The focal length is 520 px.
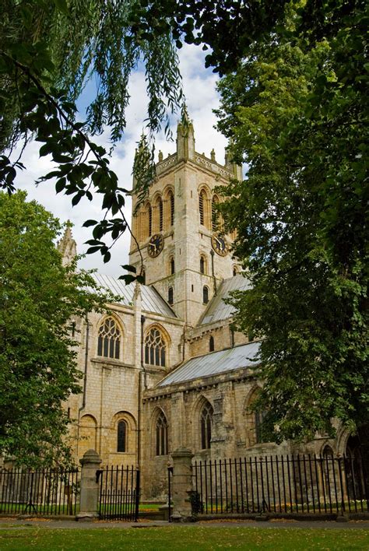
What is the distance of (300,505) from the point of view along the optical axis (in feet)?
67.5

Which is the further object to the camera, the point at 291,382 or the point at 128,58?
the point at 291,382

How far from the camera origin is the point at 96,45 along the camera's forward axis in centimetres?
697

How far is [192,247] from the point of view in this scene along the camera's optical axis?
42.7 m

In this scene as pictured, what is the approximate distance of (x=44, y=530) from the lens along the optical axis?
12.3 meters

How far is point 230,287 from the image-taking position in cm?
4191

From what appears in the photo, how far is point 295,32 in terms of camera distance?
7.12m

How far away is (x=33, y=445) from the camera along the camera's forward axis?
613 inches

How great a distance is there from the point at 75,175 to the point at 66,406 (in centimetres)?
2840

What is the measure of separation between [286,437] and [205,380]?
16583 millimetres

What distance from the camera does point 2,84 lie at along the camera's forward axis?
587cm

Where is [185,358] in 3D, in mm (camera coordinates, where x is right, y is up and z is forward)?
(88, -6216, 38844)

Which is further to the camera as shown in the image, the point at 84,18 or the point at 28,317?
the point at 28,317

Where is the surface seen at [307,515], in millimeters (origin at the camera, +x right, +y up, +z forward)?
(3221, -6268, 13523)

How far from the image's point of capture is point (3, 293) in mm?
16953

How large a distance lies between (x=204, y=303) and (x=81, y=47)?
36042 mm

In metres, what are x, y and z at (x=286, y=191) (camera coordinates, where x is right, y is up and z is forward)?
(2.79, 2.30, 14.24)

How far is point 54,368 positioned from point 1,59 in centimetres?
1510

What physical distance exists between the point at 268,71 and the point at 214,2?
996cm

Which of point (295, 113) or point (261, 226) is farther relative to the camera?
point (261, 226)

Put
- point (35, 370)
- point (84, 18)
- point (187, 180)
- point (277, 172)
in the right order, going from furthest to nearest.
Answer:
point (187, 180) → point (35, 370) → point (277, 172) → point (84, 18)

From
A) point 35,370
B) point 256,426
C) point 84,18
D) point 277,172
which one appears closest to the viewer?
point 84,18

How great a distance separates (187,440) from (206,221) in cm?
2098
